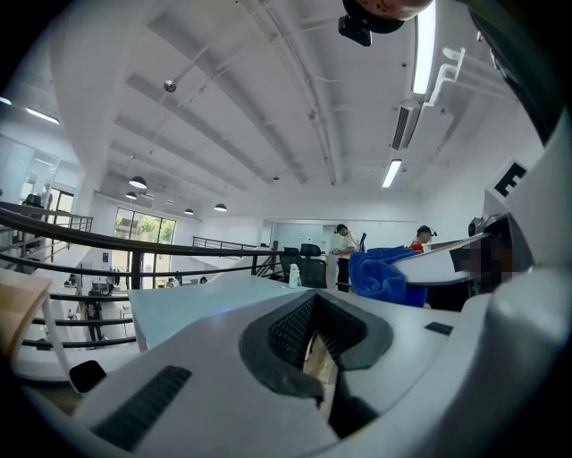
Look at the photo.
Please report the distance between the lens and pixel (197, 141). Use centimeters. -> 306.0 centimeters
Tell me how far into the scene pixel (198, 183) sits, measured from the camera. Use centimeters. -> 496.2 centimeters
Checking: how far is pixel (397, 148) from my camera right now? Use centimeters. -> 168.0 centimeters
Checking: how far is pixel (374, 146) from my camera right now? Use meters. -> 2.529 meters
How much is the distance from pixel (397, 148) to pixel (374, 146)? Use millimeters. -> 1046 millimeters
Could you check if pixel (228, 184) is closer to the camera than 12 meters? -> yes
